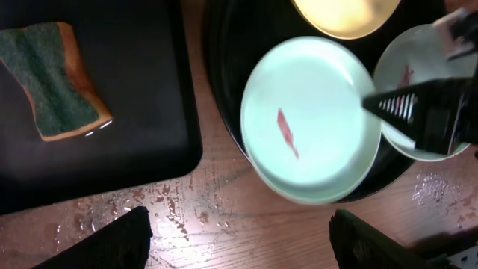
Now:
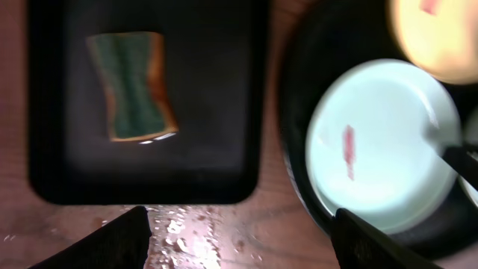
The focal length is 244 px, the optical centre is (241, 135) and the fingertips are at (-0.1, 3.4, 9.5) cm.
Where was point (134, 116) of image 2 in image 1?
[60, 110]
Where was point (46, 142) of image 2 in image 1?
out of view
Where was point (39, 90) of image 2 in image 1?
out of view
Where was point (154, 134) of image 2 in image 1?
[89, 126]
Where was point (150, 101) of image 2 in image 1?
[74, 92]
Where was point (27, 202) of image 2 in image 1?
out of view
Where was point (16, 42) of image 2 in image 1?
out of view
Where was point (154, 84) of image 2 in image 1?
[74, 75]
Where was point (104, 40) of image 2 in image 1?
[4, 36]
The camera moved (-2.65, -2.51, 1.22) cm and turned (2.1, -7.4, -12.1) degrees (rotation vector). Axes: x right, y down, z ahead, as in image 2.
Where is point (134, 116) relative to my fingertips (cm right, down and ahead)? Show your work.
Same point in image 1: (60, 110)
Lens distortion: small
Without the rotation = (60, 110) rotated by (-2.1, 7.4, 12.1) degrees = (113, 89)
Disparity in y = 89 - 116 = -27 px
Pixels from centre = 89 - 135 = -46 px
Depth = (focal length · move down - pixels from centre · move ahead) / disparity = (244 · (-2.51) - (-46) · 1.22) / (-27) = (-612.44 - (-56.12)) / (-27) = -556.32 / (-27) = 20.6 cm
Right of the camera = (x - centre x) · depth / focal length = (134 - 241) · 20.6 / 244 = -9.0 cm
Down from the camera = (y - centre y) · depth / focal length = (116 - 135) · 20.6 / 244 = -1.6 cm
From the fingertips = (right, down, depth) - fingertips = (-9.0, -1.6, 20.6) - (-0.1, 3.4, 9.5) = (-8.9, -5.0, 11.1) cm
Between the fingers? no
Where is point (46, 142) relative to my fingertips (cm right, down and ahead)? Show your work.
Same point in image 1: out of view, so can't triangulate
Depth ≈ 20.6 cm
Right of the camera ≈ -16.7 cm
Down from the camera ≈ 0.6 cm
From the fingertips = (right, down, depth) - fingertips = (-16.7, 0.6, 20.6) - (-0.1, 3.4, 9.5) = (-16.6, -2.8, 11.1) cm
Between the fingers? no
